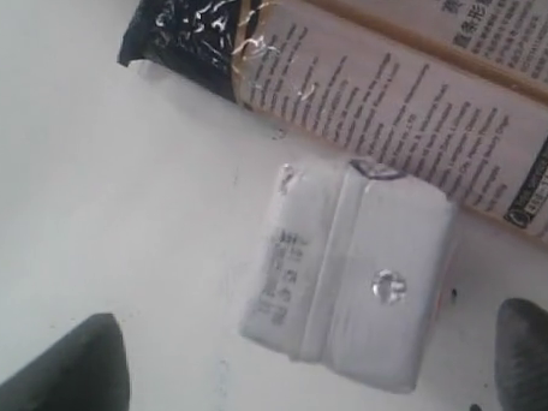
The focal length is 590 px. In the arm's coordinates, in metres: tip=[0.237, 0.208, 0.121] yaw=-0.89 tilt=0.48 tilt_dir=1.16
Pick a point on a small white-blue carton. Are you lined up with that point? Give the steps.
Small white-blue carton: pixel (349, 274)
Where the gripper would land: (316, 350)
Offset right in the image ≈ 0.007 m
Offset up in the image ≈ 0.017 m
Image right, in the arm's axes = (cos(yaw), sin(yaw)) = (cos(-0.89), sin(-0.89)) = (0.629, -0.777)
Image up, in the arm's axes = (-sin(yaw), cos(yaw)) = (0.777, 0.629)
Move = offset right * image right + offset up * image up = 0.007 * (0.629, -0.777) + 0.017 * (0.777, 0.629) = (0.018, 0.005) m
Target = tip + move = (0.237, 0.208) + (0.018, 0.005) = (0.255, 0.213) m
Length of the move = sqrt(0.018^2 + 0.005^2) = 0.019 m
Lined up (within 0.02 m)? 0.019 < 0.02, so yes
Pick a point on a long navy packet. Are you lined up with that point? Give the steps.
Long navy packet: pixel (456, 114)
Where the gripper would land: (316, 350)
Offset right in the image ≈ 0.034 m
Offset up in the image ≈ 0.067 m
Image right, in the arm's axes = (cos(yaw), sin(yaw)) = (cos(-0.89), sin(-0.89)) = (0.629, -0.777)
Image up, in the arm's axes = (-sin(yaw), cos(yaw)) = (0.777, 0.629)
Move = offset right * image right + offset up * image up = 0.034 * (0.629, -0.777) + 0.067 * (0.777, 0.629) = (0.073, 0.016) m
Target = tip + move = (0.237, 0.208) + (0.073, 0.016) = (0.310, 0.224) m
Length of the move = sqrt(0.073^2 + 0.016^2) = 0.075 m
Lined up (within 0.02 m)? 0.075 >= 0.02, so no
